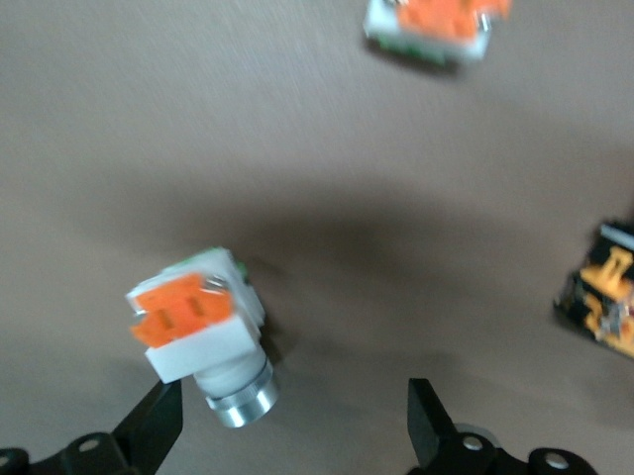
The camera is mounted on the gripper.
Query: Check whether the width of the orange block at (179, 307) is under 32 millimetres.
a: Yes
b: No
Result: a
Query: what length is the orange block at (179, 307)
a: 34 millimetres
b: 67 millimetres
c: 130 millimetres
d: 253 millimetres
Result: a
